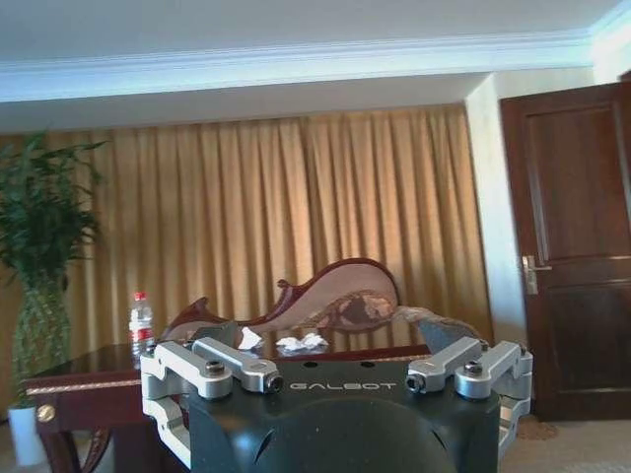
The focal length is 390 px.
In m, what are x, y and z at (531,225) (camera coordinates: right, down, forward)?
(1.373, -0.088, 2.386)

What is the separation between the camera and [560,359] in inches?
90.96

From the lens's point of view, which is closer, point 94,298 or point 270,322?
point 270,322

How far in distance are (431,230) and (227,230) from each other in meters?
1.754

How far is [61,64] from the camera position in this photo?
2.489 m

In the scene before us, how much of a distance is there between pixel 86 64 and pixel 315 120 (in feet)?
5.775

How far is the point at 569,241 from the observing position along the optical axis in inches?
92.16

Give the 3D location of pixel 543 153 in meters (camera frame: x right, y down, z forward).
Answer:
(1.457, -0.540, 2.398)

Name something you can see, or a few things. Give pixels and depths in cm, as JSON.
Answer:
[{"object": "table", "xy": [89, 385], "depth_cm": 107.4}]

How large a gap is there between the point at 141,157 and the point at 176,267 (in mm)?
998

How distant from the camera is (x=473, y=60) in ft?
8.522

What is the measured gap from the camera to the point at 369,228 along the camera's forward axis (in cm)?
334.6

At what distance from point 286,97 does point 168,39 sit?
0.860 meters

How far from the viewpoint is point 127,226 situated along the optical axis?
3244 mm

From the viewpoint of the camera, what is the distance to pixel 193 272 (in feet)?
10.625

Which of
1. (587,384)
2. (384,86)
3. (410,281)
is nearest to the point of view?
(587,384)

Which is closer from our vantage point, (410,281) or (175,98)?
(175,98)

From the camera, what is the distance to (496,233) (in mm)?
2703
